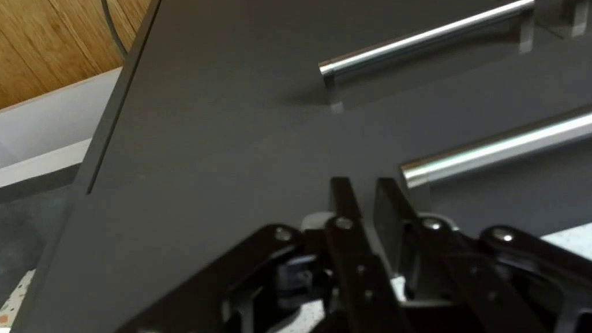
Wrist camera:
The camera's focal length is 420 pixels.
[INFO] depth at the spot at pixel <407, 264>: 133 mm.
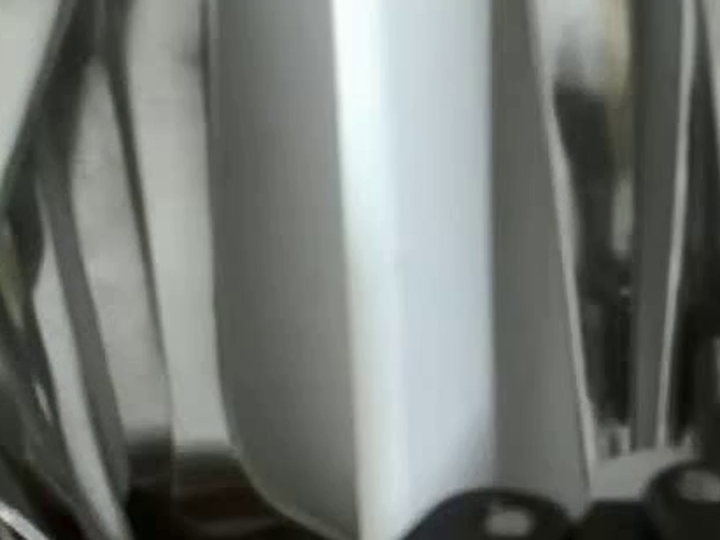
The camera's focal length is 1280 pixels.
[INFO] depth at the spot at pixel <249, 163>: 188 mm.
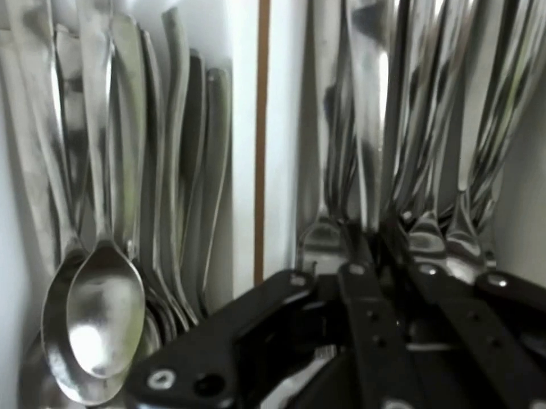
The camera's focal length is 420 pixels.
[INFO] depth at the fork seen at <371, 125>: 170 mm.
